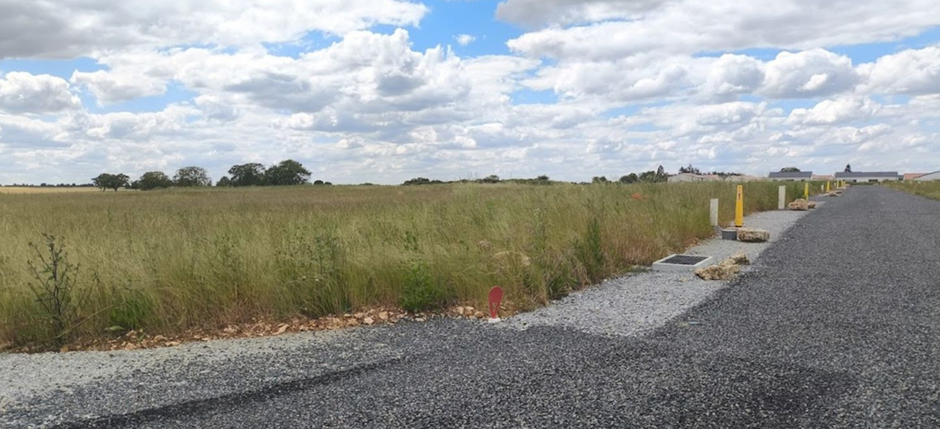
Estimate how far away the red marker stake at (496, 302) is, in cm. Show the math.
Edge pixels: (496, 286), (494, 322)
Actual size ~ 38.5 cm
Size in pixels = sqrt((496 - 494)**2 + (322 - 286)**2) = 36 px
Focal length ~ 610 px
Distance from the camera = focal length * actual size / size in pixels = 610 * 38.5 / 36 = 652.4 cm
